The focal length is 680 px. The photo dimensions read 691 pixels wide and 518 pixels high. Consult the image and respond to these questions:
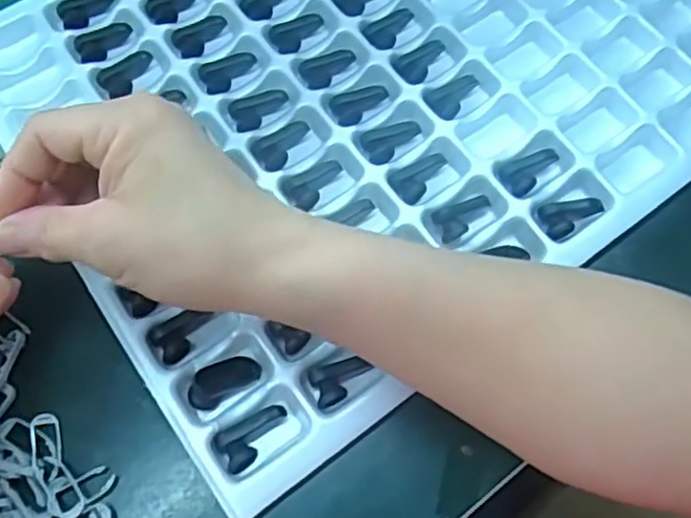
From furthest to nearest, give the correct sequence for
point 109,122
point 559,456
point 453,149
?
point 453,149
point 559,456
point 109,122

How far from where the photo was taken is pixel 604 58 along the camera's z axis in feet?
1.358

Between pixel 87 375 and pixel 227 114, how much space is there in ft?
0.527

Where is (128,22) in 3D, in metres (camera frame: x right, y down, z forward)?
(-0.135, -0.147, 0.402)

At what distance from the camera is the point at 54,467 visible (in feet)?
1.047

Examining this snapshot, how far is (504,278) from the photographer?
0.290m

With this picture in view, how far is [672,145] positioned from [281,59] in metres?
0.231

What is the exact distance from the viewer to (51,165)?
0.278 metres

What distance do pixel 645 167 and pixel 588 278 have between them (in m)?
0.124

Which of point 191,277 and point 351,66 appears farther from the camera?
point 351,66

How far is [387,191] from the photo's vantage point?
14.55 inches

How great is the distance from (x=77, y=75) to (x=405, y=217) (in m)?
0.206

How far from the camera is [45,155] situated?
0.273 meters

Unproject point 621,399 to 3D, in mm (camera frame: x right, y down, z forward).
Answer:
(110, 55, 282)

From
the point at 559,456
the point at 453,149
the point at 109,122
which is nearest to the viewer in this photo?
the point at 109,122

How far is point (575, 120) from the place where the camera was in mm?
396

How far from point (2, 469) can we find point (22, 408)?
0.100ft

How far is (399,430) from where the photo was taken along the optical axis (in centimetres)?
34.0

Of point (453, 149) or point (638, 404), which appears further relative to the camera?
point (453, 149)

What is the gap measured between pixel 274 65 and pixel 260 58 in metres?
0.013

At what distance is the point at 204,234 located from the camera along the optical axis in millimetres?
257

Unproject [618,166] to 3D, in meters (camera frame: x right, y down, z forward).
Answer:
(0.158, -0.055, 0.398)
